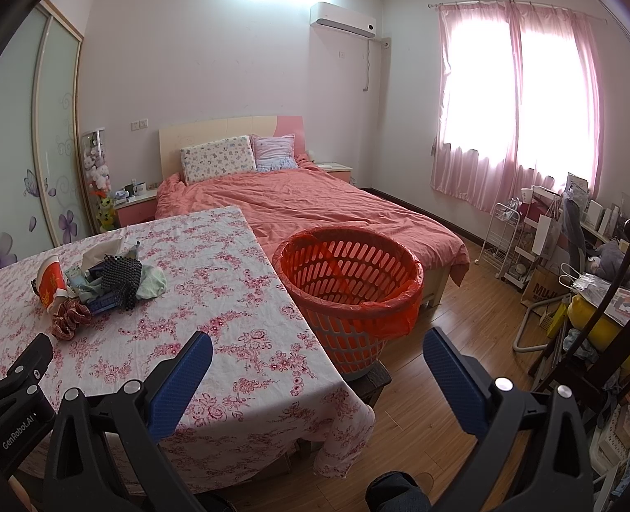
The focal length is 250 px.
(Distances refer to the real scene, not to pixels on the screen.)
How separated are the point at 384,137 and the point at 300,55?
1486 mm

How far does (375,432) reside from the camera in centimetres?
76.4

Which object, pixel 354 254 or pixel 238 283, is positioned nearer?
pixel 238 283

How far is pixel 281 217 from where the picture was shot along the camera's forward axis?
132.6 centimetres

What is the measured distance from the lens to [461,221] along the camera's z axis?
7.714 ft

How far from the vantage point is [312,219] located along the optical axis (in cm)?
131.4

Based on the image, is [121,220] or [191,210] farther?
[121,220]

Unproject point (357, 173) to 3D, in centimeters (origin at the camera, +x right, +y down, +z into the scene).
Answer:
(55.5, -109.3, 322.9)

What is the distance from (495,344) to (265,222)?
4.653ft

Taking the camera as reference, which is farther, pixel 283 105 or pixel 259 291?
pixel 283 105

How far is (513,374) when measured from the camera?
0.895 metres

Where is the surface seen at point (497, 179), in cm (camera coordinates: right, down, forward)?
(164.7, -70.1, 179.2)

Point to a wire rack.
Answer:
(505,234)

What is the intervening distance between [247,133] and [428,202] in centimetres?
210.0

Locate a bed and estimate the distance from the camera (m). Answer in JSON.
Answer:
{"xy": [320, 205], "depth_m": 1.508}

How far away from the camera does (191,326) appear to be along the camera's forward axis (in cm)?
29.1

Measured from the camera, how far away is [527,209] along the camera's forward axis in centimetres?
136.7

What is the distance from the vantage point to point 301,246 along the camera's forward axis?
54.8 cm

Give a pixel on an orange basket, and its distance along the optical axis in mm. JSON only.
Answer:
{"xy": [349, 288], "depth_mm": 632}

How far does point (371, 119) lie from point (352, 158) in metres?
0.616

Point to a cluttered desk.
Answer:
(596, 233)
